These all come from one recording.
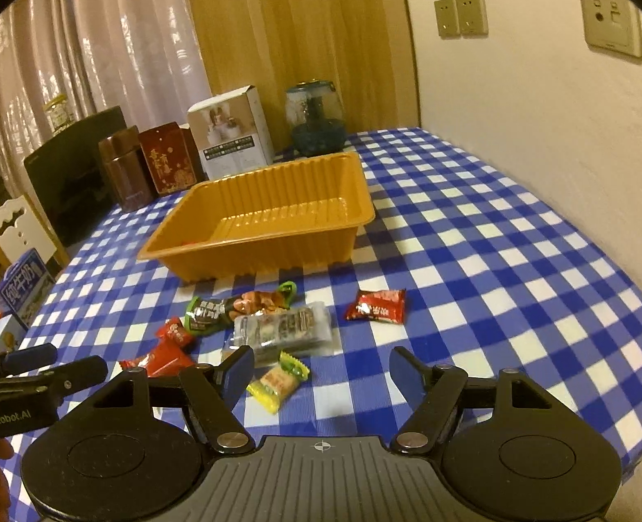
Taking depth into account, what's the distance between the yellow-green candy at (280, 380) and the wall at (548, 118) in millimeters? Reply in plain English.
A straight line from the yellow-green candy at (280, 380) to the wall at (548, 118) would be 465 mm long.
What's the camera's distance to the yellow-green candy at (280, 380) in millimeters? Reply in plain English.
Measured from the camera, the yellow-green candy at (280, 380) is 218 mm away.
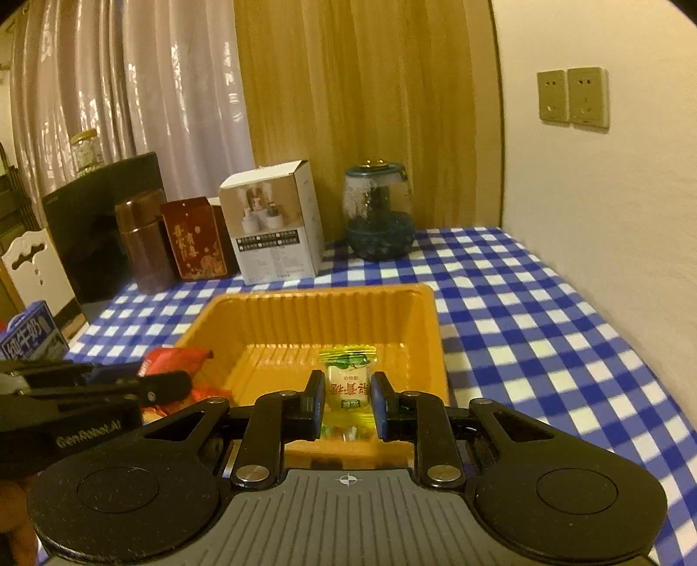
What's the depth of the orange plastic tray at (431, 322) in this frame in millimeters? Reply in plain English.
The orange plastic tray at (431, 322) sits 301 mm from the camera.
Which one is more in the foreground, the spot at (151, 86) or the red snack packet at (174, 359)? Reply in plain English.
Depth-wise, of the spot at (151, 86) and the red snack packet at (174, 359), the nearer is the red snack packet at (174, 359).
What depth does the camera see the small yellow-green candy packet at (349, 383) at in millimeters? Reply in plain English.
Measured from the camera, the small yellow-green candy packet at (349, 383) is 142 mm away.
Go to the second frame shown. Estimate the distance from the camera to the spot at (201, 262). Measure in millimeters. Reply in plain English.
The estimated depth of the spot at (201, 262) from the camera is 571 mm.
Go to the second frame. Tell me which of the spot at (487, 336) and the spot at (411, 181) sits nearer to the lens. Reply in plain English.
Of the spot at (411, 181) and the spot at (487, 336), the one nearer the lens is the spot at (487, 336).
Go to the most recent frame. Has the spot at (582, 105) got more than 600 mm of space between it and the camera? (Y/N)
N
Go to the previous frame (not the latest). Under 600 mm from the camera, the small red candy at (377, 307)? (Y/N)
Y
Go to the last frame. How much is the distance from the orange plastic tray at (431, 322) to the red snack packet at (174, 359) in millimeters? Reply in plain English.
A straight line from the orange plastic tray at (431, 322) to the red snack packet at (174, 359) would be 223 mm long.
